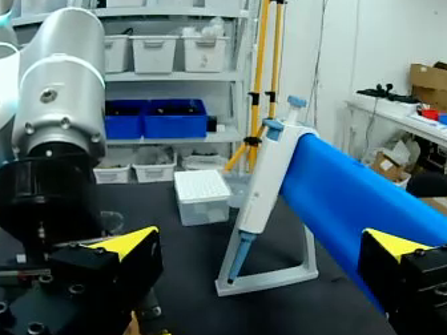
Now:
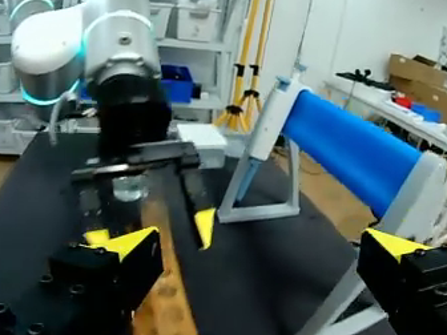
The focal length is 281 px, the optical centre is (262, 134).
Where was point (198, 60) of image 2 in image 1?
[212, 91]
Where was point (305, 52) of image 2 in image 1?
[322, 72]
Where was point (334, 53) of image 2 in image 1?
[352, 70]
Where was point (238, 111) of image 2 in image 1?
[257, 142]
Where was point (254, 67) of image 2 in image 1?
[270, 93]
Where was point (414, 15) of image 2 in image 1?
[429, 20]
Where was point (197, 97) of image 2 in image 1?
[213, 131]
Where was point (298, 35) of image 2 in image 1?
[314, 54]
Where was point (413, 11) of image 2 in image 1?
[427, 16]
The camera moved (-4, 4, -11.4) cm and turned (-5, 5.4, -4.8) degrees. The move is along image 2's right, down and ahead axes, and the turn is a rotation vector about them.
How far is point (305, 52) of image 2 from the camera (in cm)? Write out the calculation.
Same point in image 1: (322, 72)
Lens distortion: small
Without the rotation = (322, 72) rotated by (5, -5.4, 4.8) degrees = (302, 51)
Parallax in x = 302 − 305 = -3 px, too small to triangulate
Depth by eye ≈ 271.5 cm
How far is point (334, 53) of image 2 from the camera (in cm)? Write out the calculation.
Same point in image 1: (352, 70)
Lens distortion: too large to triangulate
Depth by eye ≈ 285.6 cm
